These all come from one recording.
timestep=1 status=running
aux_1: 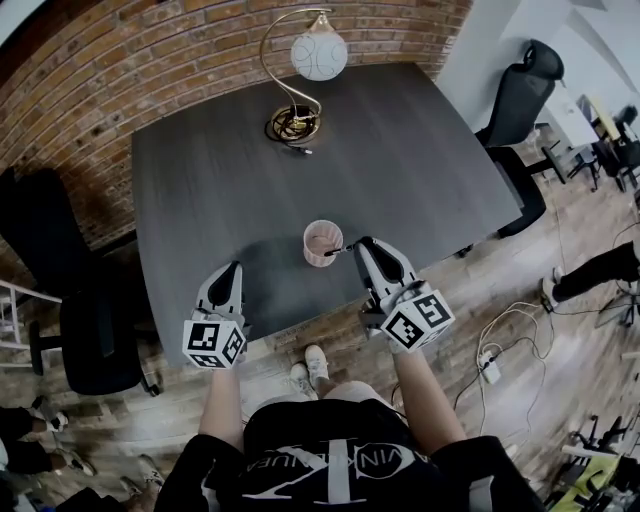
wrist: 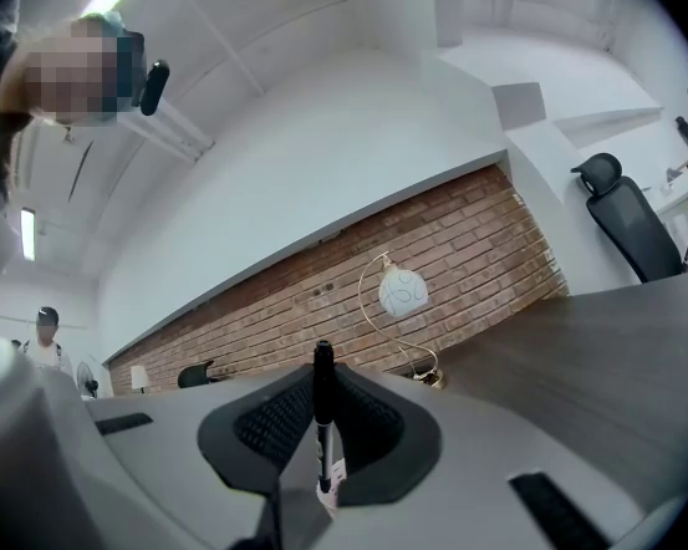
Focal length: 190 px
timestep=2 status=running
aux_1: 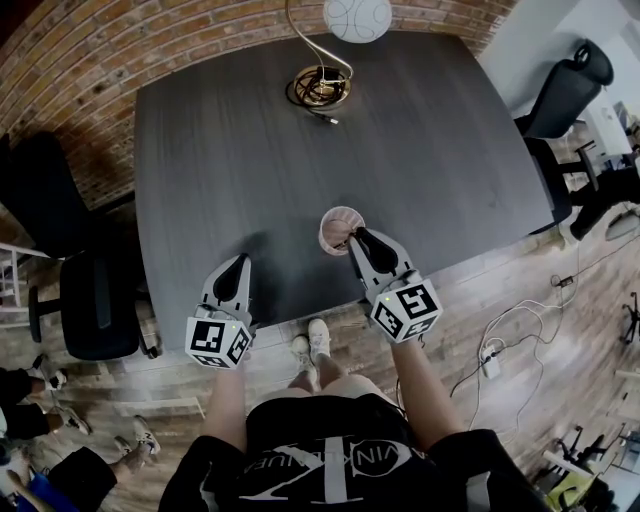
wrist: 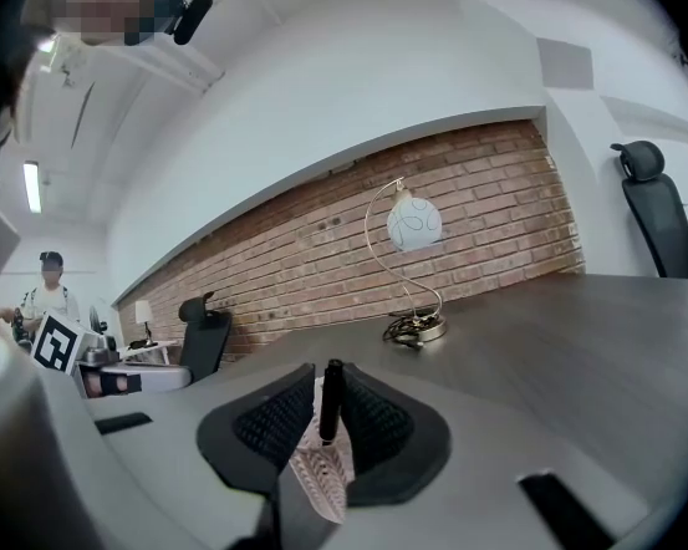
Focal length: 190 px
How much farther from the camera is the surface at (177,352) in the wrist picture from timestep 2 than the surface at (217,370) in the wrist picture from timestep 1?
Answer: 0.282 m
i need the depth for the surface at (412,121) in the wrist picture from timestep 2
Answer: about 0.572 m
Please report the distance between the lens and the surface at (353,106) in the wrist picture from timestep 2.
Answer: about 0.632 m
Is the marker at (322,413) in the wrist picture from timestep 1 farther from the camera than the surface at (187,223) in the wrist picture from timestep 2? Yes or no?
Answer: no
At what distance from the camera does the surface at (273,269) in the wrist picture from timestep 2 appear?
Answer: about 0.922 m
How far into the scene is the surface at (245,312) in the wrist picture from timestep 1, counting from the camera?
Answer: about 0.990 m
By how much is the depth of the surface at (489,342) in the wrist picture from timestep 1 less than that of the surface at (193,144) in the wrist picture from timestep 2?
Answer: 0.424 m
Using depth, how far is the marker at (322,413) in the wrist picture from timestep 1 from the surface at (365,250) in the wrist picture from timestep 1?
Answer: about 0.808 m
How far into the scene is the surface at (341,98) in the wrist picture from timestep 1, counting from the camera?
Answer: about 0.950 m
